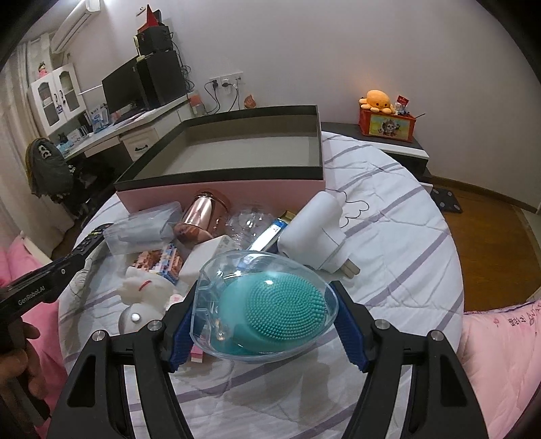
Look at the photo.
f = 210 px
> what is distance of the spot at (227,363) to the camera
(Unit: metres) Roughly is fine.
0.13 m from the camera.
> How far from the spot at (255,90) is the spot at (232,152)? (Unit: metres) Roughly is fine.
Close to 1.14 m.
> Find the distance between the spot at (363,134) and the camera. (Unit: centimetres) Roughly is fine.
The depth is 103 cm.
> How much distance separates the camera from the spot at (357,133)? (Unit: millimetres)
Depth: 1048 mm.
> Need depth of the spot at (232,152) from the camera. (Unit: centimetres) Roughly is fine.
About 34 cm from the camera.
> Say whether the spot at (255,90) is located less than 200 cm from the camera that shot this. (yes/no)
Yes
